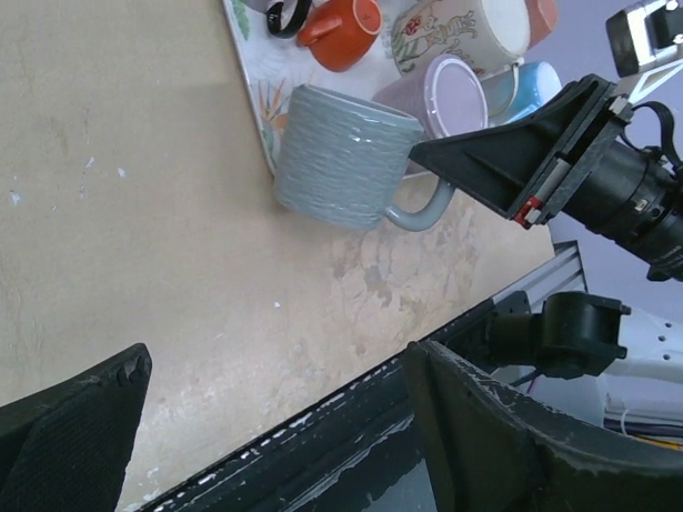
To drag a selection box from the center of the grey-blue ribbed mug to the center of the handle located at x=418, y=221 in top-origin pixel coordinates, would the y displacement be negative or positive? Positive
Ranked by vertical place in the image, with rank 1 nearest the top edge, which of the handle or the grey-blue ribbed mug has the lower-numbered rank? The grey-blue ribbed mug
